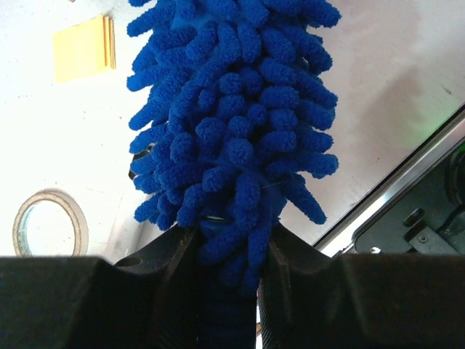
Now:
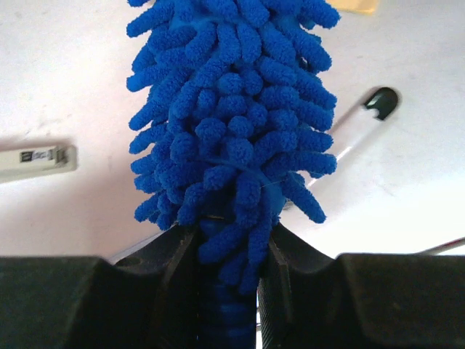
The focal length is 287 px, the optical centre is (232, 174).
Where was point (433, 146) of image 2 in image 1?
hidden
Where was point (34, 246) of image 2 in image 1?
out of view
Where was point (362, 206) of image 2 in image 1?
hidden
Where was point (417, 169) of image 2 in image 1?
hidden
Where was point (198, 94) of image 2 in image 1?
moved
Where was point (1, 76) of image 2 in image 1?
out of view
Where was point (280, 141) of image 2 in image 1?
moved
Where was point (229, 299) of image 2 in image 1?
moved
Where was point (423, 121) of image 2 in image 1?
hidden
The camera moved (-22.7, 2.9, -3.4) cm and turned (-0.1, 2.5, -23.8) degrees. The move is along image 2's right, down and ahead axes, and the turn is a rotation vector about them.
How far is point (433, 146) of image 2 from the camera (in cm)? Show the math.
Match in image 1: hidden, so can't triangulate
Depth ≈ 28.1 cm
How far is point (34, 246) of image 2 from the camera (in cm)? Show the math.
Match in image 1: out of view, so can't triangulate
Depth ≈ 37.3 cm
